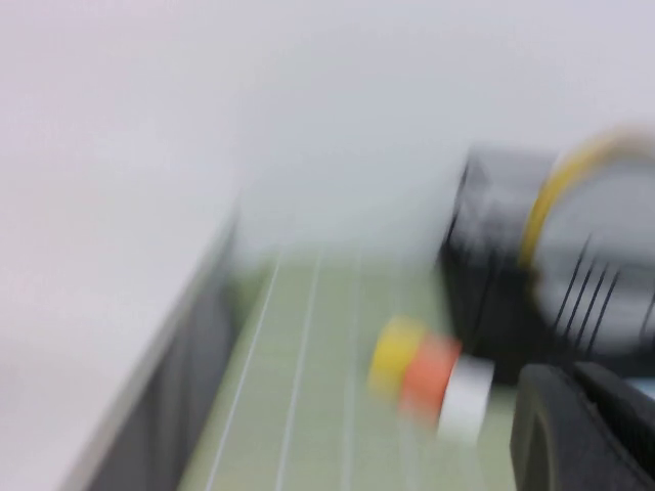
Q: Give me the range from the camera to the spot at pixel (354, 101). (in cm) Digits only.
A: 74.8
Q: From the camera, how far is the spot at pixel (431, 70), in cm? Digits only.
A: 73.0
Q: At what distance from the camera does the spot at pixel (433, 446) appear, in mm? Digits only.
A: 500
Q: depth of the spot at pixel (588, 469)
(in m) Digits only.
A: 0.077
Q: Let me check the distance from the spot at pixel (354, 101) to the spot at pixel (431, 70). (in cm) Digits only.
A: 9.7
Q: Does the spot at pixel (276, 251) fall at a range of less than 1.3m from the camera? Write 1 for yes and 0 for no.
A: 1
